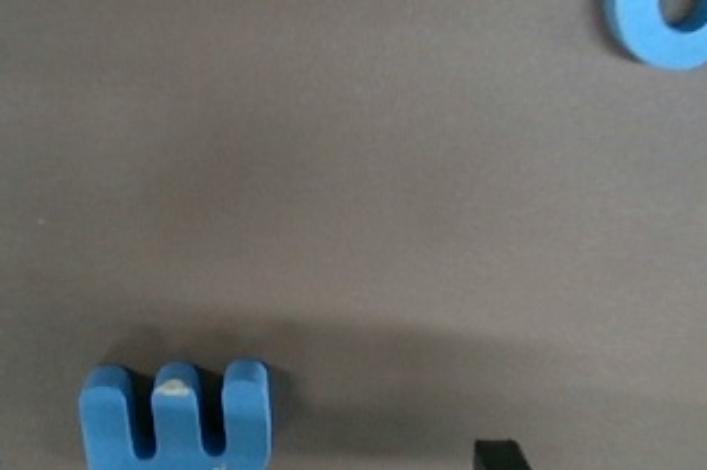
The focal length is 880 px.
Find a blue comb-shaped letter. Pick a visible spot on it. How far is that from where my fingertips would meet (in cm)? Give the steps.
Where the fingertips would meet: at (236, 466), depth ≈ 16.4 cm
Blue comb-shaped letter: at (186, 448), depth ≈ 16.9 cm
Forward = object depth - fingertip depth = 16.9 - 16.4 = 0.5 cm
Right of the fingertips ≈ -1.0 cm
Down from the fingertips ≈ -0.2 cm
Total distance = √(forward² + right² + down²) = √(0.5² + (-1.0)² + (-0.2)²) = 1.1 cm
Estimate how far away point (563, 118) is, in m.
0.155
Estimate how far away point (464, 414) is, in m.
0.173
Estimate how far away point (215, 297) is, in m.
0.168
